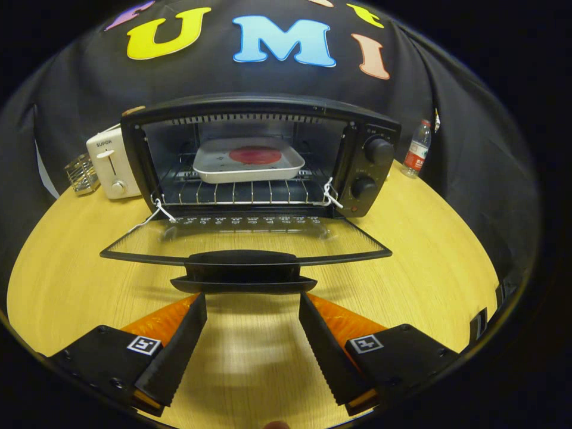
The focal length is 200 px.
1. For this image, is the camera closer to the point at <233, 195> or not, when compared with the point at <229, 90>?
Yes
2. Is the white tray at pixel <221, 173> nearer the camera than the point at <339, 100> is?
Yes
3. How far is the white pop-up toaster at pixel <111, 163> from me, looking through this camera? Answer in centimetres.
22.2 centimeters
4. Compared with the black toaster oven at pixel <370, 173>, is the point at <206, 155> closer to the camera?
No
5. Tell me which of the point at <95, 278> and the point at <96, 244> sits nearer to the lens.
The point at <95, 278>
